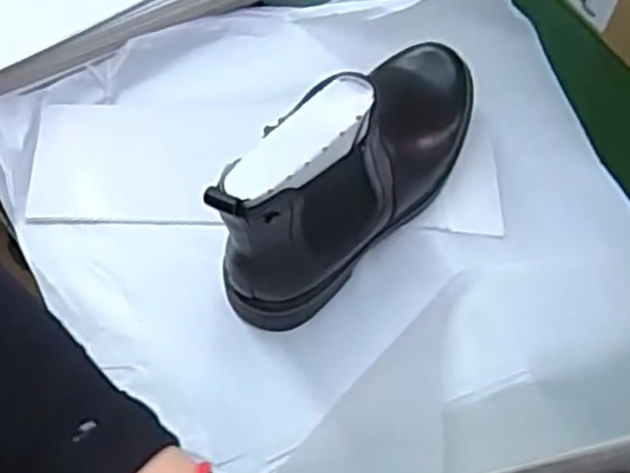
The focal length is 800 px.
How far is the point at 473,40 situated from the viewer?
646mm

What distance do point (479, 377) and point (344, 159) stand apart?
18.5cm

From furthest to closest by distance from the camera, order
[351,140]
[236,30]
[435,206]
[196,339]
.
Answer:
[236,30] → [435,206] → [196,339] → [351,140]

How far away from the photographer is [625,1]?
0.673m

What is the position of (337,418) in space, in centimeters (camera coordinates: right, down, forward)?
(1.3, 11.5, 52.3)

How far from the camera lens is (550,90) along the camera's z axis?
0.652 m

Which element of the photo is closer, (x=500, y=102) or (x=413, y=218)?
(x=413, y=218)

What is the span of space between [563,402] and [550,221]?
13.9cm

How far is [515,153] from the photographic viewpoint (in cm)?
63.8

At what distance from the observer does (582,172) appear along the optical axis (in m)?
0.635

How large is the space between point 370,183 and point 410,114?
119 millimetres

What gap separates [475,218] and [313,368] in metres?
0.168

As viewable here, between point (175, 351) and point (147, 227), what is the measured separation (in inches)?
4.06

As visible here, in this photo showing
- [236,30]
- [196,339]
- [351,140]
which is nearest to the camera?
[351,140]

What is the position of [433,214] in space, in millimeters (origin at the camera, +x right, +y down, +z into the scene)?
(83, -16, 590)

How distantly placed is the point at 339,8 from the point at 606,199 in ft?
0.843

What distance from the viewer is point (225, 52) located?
0.655 meters

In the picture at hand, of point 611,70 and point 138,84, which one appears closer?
point 138,84

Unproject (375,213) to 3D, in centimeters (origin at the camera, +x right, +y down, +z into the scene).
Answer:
(3.7, -1.5, 51.9)

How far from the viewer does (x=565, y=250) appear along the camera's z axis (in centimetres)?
60.5

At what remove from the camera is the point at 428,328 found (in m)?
0.550

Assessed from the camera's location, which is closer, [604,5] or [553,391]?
[553,391]

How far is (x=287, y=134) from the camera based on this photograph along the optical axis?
441 millimetres
